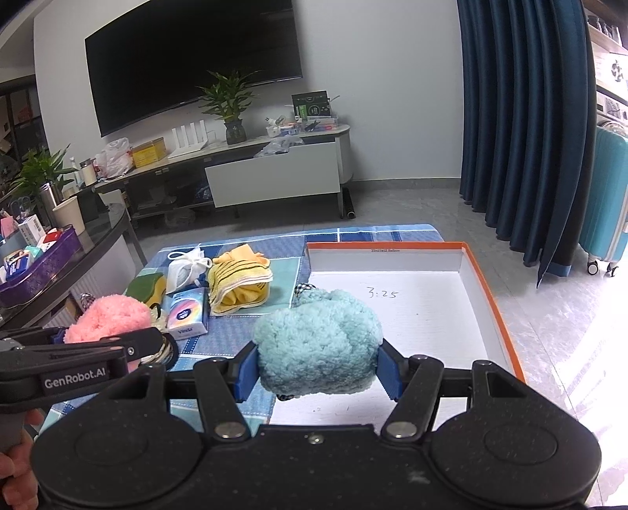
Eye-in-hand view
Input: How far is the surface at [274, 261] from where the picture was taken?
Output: 18.2 inches
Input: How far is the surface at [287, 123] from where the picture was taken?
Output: 50.7 inches
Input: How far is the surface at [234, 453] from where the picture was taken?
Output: 1.9 inches
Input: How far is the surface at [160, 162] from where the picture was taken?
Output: 53.8 inches
